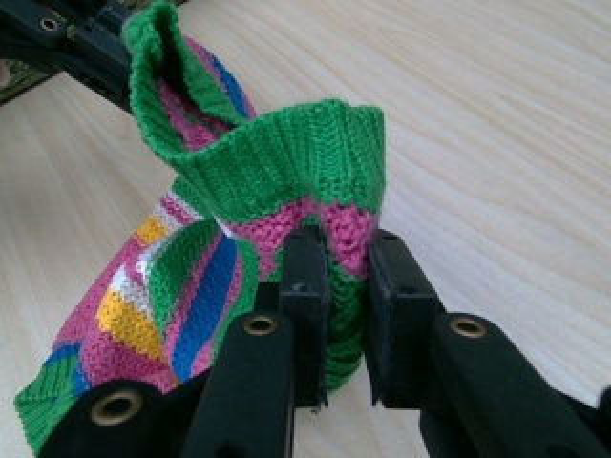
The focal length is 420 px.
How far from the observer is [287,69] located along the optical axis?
0.28m

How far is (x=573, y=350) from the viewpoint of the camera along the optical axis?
0.559ft

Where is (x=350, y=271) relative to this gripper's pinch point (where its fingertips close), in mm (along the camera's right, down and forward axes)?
(3, 3, -22)

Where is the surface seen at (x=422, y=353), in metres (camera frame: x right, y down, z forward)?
(0.021, 0.022, 0.075)

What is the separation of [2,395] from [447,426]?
0.22 m

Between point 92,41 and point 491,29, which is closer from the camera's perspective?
point 92,41

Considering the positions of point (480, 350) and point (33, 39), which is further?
point (33, 39)

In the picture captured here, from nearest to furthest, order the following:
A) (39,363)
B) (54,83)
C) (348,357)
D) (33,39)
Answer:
(348,357)
(33,39)
(39,363)
(54,83)

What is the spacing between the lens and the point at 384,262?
0.280ft

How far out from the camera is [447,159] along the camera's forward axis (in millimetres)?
225

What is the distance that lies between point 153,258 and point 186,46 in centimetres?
7.8

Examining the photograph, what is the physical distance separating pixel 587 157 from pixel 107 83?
22.6cm

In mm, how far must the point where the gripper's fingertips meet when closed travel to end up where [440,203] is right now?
119

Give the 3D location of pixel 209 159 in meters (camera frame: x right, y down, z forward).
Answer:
(-0.023, -0.016, 0.096)

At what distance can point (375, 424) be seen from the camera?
167mm

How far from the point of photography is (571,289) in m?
0.18

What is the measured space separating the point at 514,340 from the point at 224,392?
15.8 centimetres

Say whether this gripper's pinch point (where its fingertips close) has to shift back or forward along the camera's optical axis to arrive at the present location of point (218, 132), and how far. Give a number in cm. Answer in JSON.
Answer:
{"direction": "forward", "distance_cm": 2.5}

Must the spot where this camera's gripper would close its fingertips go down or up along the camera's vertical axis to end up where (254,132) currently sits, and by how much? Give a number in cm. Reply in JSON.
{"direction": "up", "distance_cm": 2.9}

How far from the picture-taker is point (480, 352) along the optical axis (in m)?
0.06

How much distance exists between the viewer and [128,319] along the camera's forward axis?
157mm

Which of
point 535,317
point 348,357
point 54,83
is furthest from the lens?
point 54,83

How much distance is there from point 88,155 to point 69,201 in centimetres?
3.6

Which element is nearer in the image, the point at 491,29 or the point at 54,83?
the point at 491,29

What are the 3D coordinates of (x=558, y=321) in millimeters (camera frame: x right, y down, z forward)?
(107, 39, 177)

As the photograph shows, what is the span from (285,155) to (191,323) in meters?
0.08

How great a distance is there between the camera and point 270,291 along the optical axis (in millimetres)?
86
